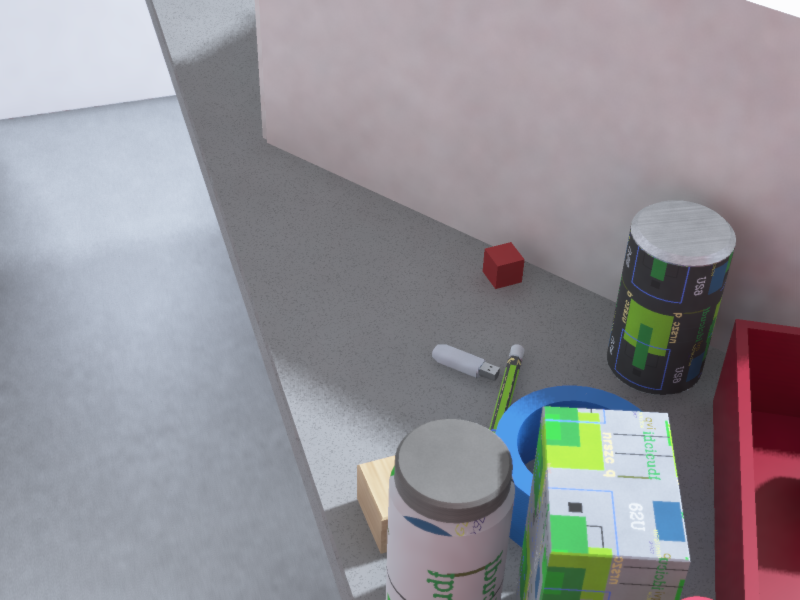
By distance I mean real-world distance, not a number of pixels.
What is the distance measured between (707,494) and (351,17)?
0.43m

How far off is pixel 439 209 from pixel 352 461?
0.26 m

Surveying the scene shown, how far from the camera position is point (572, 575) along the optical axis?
54.8 centimetres

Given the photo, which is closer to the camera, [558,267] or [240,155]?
[558,267]

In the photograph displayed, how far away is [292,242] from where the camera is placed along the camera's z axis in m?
0.95

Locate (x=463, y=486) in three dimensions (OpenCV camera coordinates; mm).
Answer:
(31, 91, 596)

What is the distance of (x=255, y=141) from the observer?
3.445 feet

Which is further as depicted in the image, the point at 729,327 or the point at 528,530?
the point at 729,327

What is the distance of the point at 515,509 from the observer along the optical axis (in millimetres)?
718

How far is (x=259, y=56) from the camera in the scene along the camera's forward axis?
3.285 feet

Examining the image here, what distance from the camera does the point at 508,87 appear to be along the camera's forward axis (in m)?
0.85

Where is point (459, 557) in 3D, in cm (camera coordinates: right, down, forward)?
(3.0, 12.8, 60.9)

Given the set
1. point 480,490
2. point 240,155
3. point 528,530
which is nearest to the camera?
point 480,490

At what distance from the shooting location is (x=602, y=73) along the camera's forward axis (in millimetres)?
801

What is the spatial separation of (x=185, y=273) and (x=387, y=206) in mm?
1160

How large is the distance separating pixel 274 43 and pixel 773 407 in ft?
1.56

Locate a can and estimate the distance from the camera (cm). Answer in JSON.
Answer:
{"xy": [669, 296], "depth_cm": 76.9}

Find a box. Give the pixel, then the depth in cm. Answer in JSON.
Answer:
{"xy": [603, 509], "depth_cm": 55.7}

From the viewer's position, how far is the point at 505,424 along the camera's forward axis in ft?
2.44
